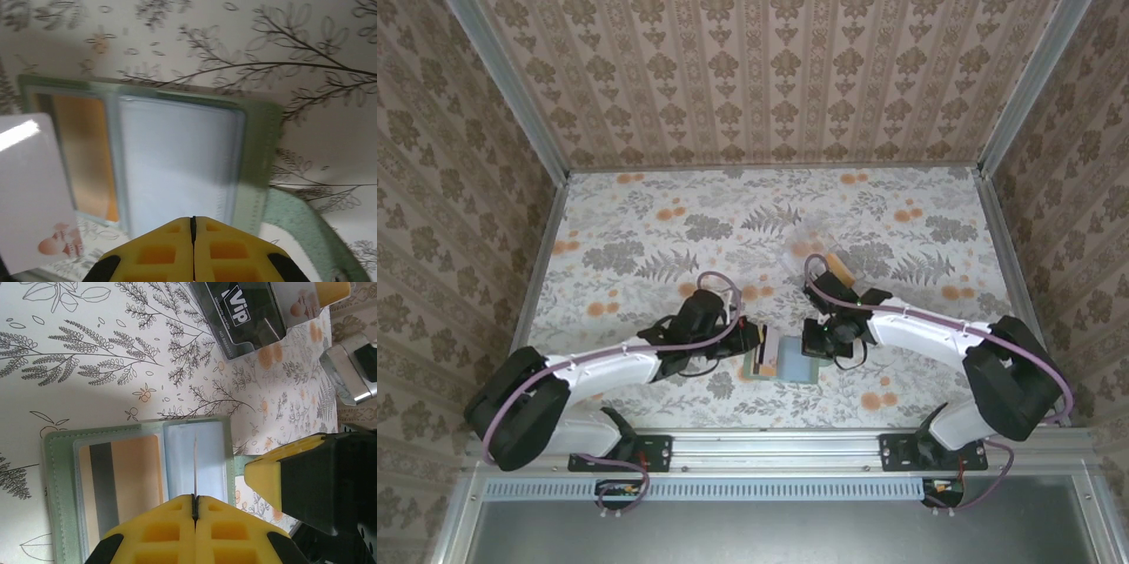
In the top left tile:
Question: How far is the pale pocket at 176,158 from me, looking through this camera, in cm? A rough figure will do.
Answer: 13 cm from the camera.

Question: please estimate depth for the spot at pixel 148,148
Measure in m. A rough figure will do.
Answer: It's about 0.13 m away.

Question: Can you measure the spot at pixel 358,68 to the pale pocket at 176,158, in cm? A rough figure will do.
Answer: Looks like 9 cm.

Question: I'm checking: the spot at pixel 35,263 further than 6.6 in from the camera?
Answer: No

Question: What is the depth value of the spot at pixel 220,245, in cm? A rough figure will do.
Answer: Roughly 7 cm from the viewpoint.

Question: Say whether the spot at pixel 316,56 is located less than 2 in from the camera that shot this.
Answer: No

